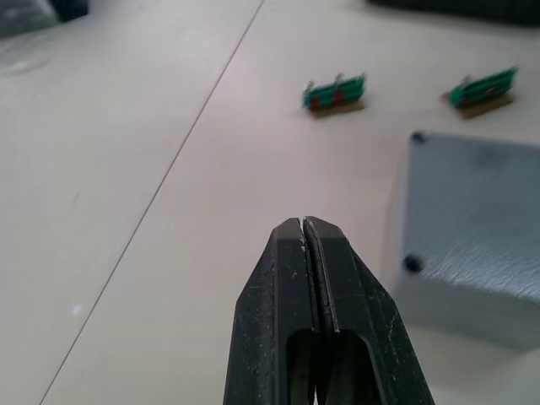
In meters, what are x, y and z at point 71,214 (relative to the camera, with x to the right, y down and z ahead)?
(-0.143, 0.010, 0.237)

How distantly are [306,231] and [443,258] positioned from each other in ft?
0.226

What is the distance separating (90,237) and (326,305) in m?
0.208

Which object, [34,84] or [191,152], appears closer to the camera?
[191,152]

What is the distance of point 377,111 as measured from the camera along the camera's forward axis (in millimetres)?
249

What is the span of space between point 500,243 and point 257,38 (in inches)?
11.53

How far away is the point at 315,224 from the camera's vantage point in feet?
0.276

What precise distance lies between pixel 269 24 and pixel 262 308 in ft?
1.141

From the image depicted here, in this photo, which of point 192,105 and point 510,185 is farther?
point 192,105

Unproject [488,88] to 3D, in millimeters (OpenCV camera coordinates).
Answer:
(156, -80, 234)

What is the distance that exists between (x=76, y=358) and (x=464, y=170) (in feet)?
0.709

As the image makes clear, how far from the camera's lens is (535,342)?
0.142 m

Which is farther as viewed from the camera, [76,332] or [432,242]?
[76,332]

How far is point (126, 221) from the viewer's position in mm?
226

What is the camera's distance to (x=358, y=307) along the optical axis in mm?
61

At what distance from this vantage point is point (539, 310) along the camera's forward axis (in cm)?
11.8

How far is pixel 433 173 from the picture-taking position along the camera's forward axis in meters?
0.143

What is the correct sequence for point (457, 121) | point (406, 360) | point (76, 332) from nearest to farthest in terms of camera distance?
point (406, 360)
point (76, 332)
point (457, 121)

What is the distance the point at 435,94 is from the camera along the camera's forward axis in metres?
0.251

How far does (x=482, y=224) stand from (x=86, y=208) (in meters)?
0.242

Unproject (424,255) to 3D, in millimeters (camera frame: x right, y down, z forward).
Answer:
(58, 20, 124)

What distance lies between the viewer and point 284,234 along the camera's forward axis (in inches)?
3.15

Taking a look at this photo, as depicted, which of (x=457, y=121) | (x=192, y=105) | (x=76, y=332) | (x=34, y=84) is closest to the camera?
(x=76, y=332)
